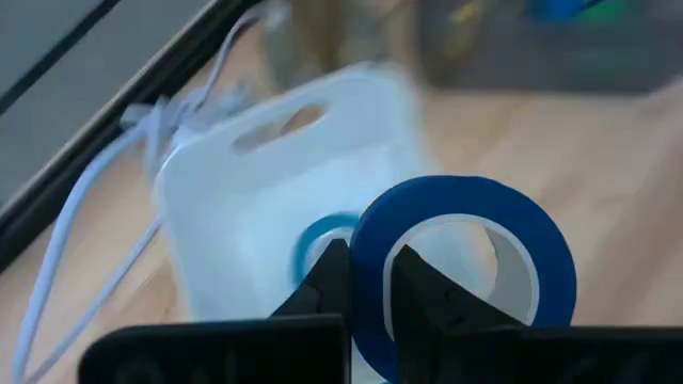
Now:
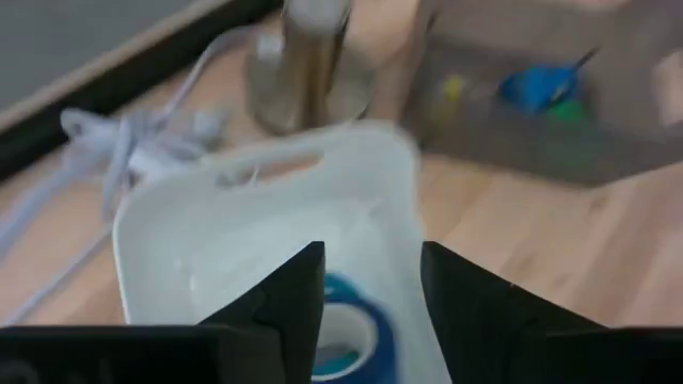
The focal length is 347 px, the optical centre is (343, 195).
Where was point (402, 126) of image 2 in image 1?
[418, 67]
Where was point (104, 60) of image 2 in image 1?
[151, 59]
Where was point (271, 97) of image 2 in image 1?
[288, 63]
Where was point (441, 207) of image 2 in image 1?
[465, 142]
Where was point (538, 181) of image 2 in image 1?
[578, 99]
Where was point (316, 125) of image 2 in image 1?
hidden
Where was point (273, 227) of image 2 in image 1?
[302, 180]
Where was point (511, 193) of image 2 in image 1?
[545, 117]
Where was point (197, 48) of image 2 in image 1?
[222, 32]
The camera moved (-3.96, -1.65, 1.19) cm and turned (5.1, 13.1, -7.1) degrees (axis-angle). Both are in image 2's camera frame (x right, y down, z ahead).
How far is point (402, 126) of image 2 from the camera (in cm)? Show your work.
In image 1: (418, 67)
Lens distortion: small
Without the rotation = (418, 67) rotated by (-5.1, -13.1, 7.1) degrees = (349, 109)
Parallax in x = 349 - 402 = -53 px
Pixels from centre = 349 - 343 = 6 px
Depth = (focal length * move right - pixels from centre * move ahead) / parallax = (347 * (-3.96) - 6 * 1.19) / (-53) = (-1374.12 - 7.14) / (-53) = -1381.26 / (-53) = 26.1 cm
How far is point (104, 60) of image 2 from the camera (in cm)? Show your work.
In image 1: (151, 59)
Lens distortion: small
Without the rotation = (151, 59) rotated by (-5.1, -13.1, 7.1) degrees = (61, 44)
Parallax in x = 61 - 104 = -43 px
Pixels from centre = 61 - 343 = -282 px
Depth = (focal length * move right - pixels from centre * move ahead) / parallax = (347 * (-3.96) - (-282) * 1.19) / (-43) = (-1374.12 - (-335.58)) / (-43) = -1038.54 / (-43) = 24.2 cm
